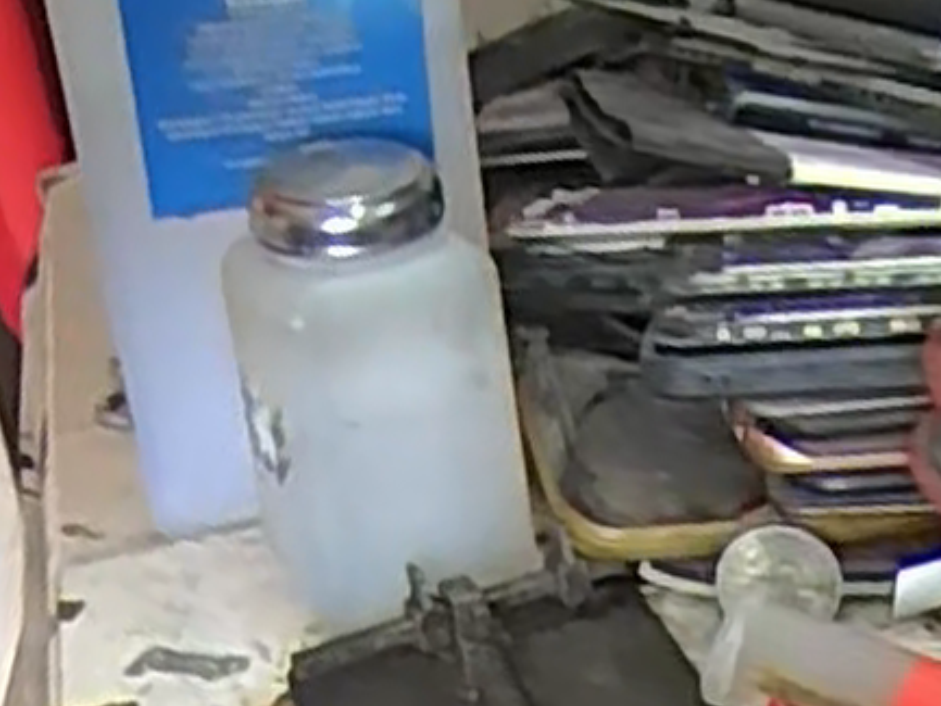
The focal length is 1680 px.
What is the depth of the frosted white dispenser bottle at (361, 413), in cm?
38.3
